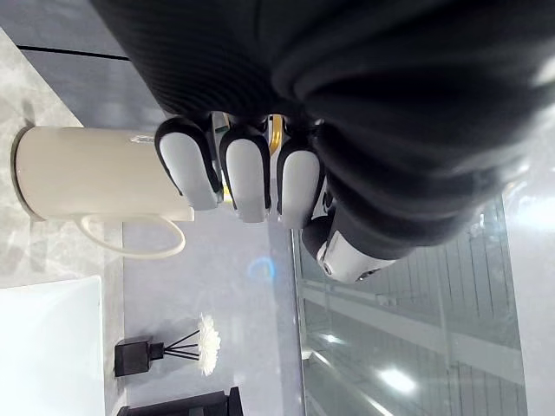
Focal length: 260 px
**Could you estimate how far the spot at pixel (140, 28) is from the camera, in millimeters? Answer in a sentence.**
The spot at pixel (140, 28) is at a depth of 57 millimeters.

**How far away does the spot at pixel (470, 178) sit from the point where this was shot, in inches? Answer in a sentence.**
The spot at pixel (470, 178) has a depth from the camera of 2.6 inches.

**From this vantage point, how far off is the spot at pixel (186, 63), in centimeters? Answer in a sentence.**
The distance between the lens and the spot at pixel (186, 63) is 6.5 centimeters.

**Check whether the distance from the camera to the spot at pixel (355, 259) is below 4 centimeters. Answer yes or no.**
no

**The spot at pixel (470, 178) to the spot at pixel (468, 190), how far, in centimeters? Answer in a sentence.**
The Euclidean distance from the spot at pixel (470, 178) to the spot at pixel (468, 190) measures 0.3 centimeters.

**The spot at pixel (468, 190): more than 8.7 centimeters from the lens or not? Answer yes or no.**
no

